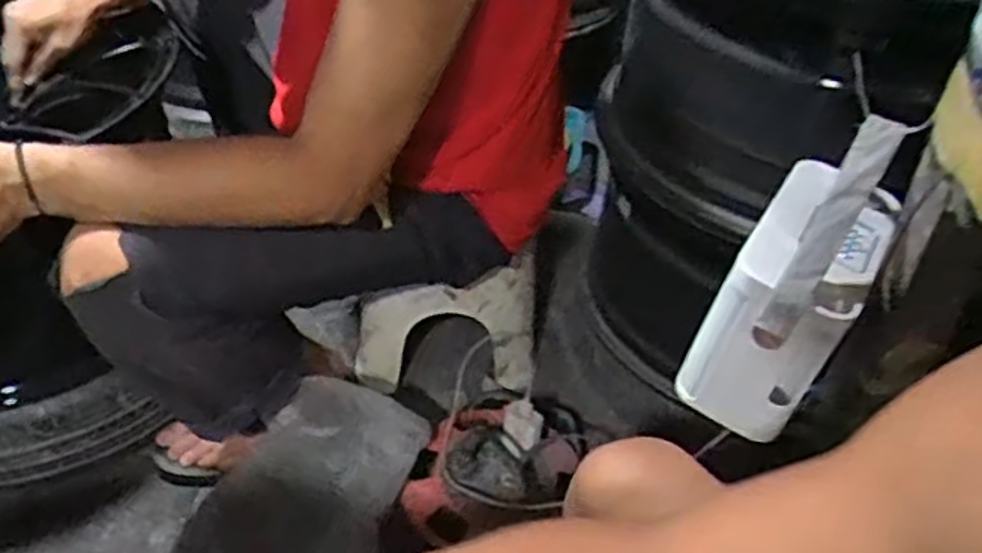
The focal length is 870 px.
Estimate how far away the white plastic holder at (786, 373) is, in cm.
75.0
